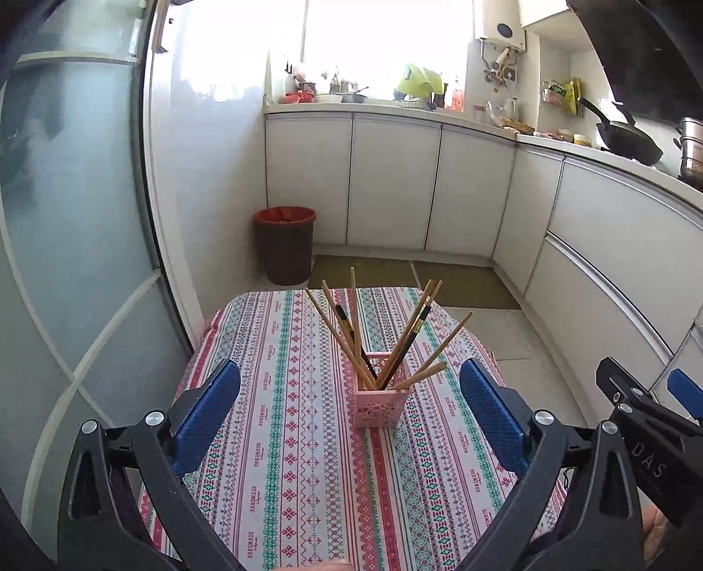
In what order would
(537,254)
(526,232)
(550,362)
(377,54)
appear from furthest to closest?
(377,54)
(526,232)
(537,254)
(550,362)

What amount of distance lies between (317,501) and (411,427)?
0.186 metres

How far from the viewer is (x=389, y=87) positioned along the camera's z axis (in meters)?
1.393

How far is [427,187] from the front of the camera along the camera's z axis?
118.7cm

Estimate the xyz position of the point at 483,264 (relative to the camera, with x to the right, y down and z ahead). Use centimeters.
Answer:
(74.9, -12.9, 140.5)

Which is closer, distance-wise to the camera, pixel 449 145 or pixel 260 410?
pixel 260 410

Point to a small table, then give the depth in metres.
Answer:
(281, 439), 0.349 metres

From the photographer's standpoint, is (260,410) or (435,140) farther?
(435,140)

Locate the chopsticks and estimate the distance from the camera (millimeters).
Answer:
(400, 341), 378 millimeters

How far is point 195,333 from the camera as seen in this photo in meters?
0.506

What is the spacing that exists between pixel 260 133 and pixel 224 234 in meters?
0.539

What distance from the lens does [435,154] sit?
110.0cm

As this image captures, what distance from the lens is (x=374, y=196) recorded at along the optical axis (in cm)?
122.8

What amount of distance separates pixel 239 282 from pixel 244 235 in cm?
18.9

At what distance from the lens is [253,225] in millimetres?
1110

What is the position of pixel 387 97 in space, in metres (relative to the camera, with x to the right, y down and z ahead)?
(0.230, -1.226, 1.434)

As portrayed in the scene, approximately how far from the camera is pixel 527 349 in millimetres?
885

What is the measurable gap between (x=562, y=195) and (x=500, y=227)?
51.5cm

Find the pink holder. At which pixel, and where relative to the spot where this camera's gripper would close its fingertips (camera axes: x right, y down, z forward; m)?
[379, 402], offset (0.037, 0.120, 0.207)

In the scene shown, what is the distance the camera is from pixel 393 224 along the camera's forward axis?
1305mm

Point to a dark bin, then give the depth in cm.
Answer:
(284, 246), 107.6 cm
